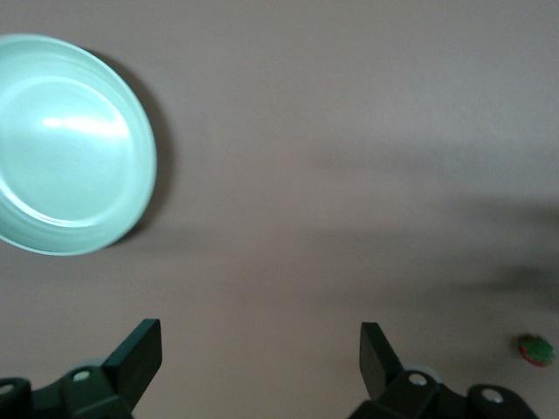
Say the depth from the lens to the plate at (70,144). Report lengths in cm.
about 32.8 cm
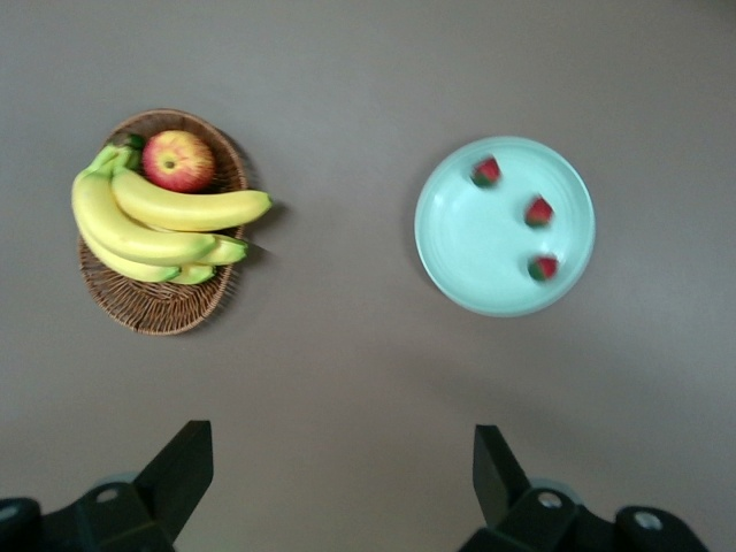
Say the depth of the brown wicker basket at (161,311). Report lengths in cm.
about 58.0 cm
